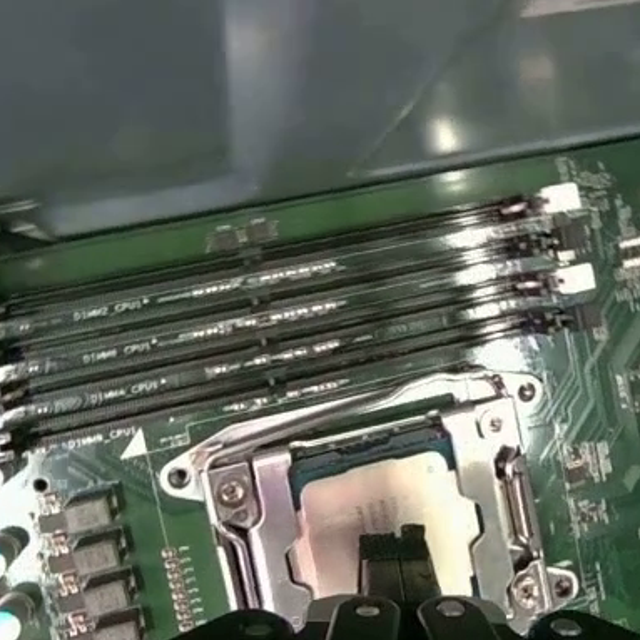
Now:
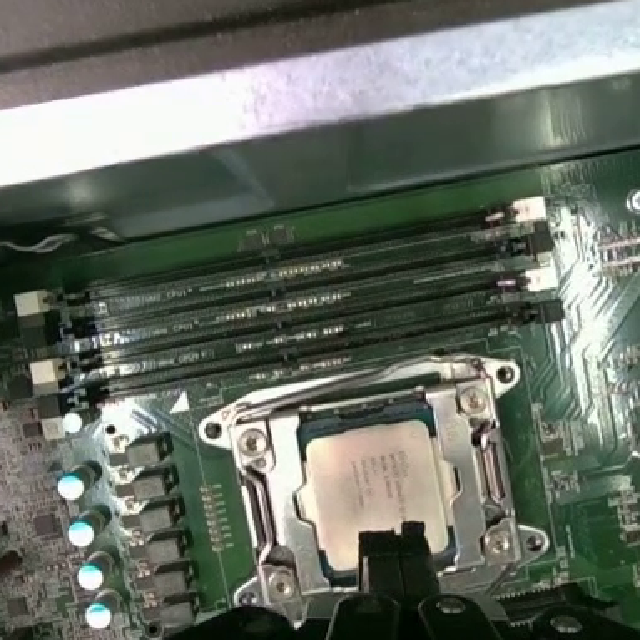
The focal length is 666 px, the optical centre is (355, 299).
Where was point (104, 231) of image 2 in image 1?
[29, 228]
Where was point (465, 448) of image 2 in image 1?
[487, 481]
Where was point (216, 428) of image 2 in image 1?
[182, 475]
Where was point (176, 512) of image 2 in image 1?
[131, 586]
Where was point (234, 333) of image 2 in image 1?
[204, 354]
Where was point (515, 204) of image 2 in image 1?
[541, 193]
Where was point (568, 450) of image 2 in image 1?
[596, 476]
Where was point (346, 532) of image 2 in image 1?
hidden
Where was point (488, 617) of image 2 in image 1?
on the gripper
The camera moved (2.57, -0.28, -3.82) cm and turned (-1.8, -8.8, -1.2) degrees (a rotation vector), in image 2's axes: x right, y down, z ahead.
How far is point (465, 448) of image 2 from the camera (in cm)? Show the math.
In image 1: (487, 481)
Lens distortion: small
Without the rotation = (487, 481) rotated by (1.8, 8.8, 1.2) degrees = (592, 470)
Shift in x = 592 − 465 = 127 px
Pixels from centre = 592 − 355 = 237 px
Depth = (focal length × move right − pixels from centre × move ahead) ÷ shift = (666 × 2.57 − 237 × (-3.82)) ÷ 127 = (1711.62 − (-905.34)) ÷ 127 = 2616.96 ÷ 127 = 20.6 cm
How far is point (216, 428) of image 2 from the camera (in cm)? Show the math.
In image 1: (182, 475)
Lens distortion: small
Without the rotation = (182, 475) rotated by (1.8, 8.8, 1.2) degrees = (285, 446)
Shift in x = 285 − 216 = 69 px
Pixels from centre = 285 − 355 = -70 px
Depth = (focal length × move right − pixels from centre × move ahead) ÷ shift = (666 × 2.57 − (-70) × (-3.82)) ÷ 69 = (1711.62 − 267.4) ÷ 69 = 1444.22 ÷ 69 = 20.9 cm
